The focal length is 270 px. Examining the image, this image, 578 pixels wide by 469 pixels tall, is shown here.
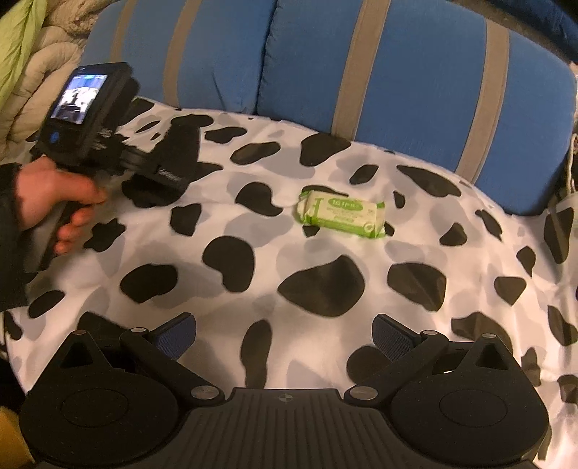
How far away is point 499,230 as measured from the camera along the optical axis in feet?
1.024

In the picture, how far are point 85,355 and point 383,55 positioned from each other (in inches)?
18.74

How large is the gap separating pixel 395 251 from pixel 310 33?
15.01 inches

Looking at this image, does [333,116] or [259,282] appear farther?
[333,116]

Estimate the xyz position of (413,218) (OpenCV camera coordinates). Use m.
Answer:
(0.165, -0.043, 0.319)

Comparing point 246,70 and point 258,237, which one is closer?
point 258,237

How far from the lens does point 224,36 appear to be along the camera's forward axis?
39.8 cm

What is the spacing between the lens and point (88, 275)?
0.237m

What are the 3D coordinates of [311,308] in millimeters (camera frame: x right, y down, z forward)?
(23, 51, 239)

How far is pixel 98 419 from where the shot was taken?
0.040 meters

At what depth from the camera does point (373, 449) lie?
40 millimetres

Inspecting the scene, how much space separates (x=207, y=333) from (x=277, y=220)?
0.516 feet

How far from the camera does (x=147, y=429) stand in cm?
4.1

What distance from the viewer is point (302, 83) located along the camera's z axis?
0.403 metres

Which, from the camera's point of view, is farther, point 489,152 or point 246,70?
point 246,70

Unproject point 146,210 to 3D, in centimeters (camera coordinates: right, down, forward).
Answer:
(-17.5, -5.2, 30.8)

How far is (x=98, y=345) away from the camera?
73 millimetres

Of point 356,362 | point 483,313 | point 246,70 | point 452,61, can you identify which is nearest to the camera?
point 356,362

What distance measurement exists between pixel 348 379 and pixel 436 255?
180mm

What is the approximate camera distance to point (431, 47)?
0.279 meters

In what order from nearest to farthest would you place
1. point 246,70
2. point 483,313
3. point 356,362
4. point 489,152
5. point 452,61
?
point 356,362
point 483,313
point 452,61
point 489,152
point 246,70

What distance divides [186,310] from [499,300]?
0.332 m

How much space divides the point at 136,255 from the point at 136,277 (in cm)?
3.1
